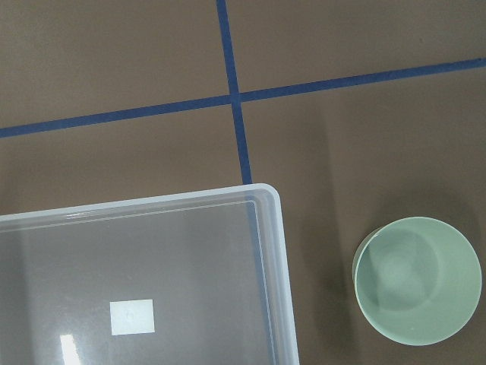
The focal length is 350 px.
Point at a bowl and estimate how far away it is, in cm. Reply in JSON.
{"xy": [417, 280], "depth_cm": 36.5}
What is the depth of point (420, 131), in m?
0.370
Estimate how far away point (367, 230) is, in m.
0.369
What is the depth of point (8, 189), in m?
0.369
